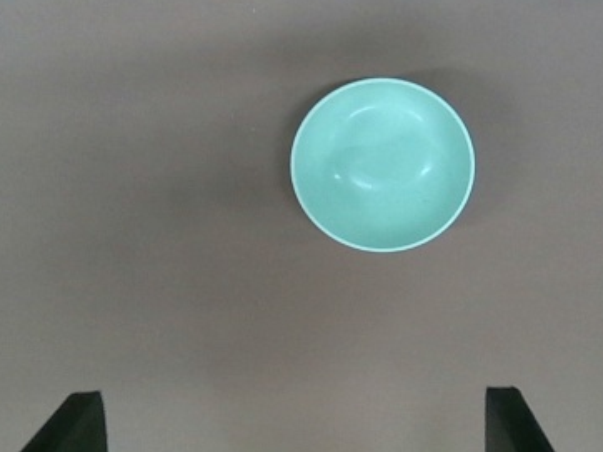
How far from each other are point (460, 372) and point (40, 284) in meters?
0.391

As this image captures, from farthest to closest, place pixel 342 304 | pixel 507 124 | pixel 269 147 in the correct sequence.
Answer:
pixel 342 304 → pixel 269 147 → pixel 507 124

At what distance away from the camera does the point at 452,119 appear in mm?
458

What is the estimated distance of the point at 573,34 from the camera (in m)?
0.458

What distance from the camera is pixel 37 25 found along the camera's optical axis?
20.15 inches

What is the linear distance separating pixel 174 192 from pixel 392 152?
0.189 meters

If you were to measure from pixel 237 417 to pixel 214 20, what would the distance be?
0.373m

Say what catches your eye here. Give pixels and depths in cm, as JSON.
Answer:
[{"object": "green bowl", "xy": [382, 164], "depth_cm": 50.9}]

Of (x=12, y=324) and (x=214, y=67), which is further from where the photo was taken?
(x=12, y=324)

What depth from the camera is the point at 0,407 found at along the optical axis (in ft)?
2.214

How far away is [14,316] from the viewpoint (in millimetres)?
627

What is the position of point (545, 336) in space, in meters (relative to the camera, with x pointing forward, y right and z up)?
(0.564, 0.214, -0.096)

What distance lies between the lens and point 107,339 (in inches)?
24.59

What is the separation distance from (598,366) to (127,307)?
0.427 m

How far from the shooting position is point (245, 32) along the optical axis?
49.3 cm

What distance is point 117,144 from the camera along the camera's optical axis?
0.544 m

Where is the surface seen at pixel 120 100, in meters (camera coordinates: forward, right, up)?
(0.529, -0.147, 0.103)

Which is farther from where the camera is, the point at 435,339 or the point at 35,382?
the point at 35,382
